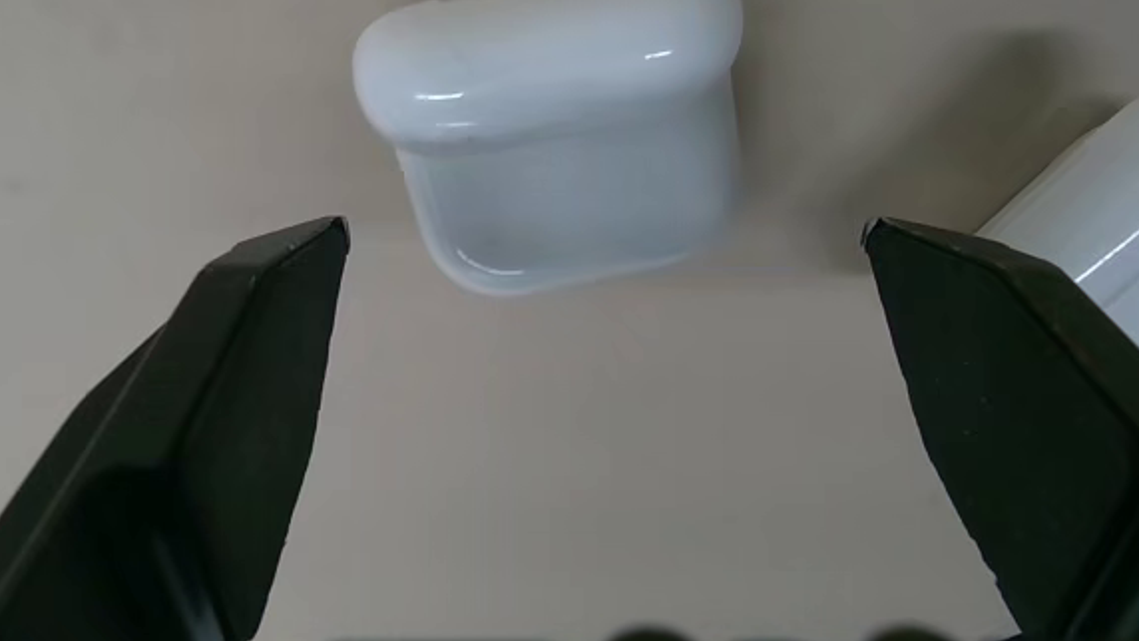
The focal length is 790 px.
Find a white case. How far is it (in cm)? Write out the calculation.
Location: (562, 134)
Opposite edges: (401, 167), (731, 90)
Span in the image = √((731 − 401)² + (167 − 90)²) = 339 px
Physical span ≈ 4.4 cm
Distance = focal length × physical span ÷ span in the image = 790 × 4.4 ÷ 339 = 10.3 cm
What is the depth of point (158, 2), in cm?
10.8
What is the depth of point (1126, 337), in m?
0.068
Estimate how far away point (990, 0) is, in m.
0.109
